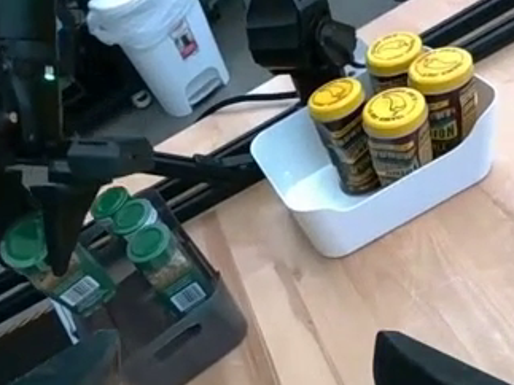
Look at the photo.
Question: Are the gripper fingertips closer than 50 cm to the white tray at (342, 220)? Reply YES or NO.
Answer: YES.

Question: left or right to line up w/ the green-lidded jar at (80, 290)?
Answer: Left.

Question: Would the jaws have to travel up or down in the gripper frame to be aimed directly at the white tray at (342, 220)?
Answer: Down.

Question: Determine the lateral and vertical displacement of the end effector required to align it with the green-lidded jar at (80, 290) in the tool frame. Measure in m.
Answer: 0.105 m to the left, 0.114 m down.

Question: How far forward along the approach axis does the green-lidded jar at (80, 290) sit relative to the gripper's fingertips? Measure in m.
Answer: 0.285 m.

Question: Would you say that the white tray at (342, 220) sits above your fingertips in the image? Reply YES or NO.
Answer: YES.

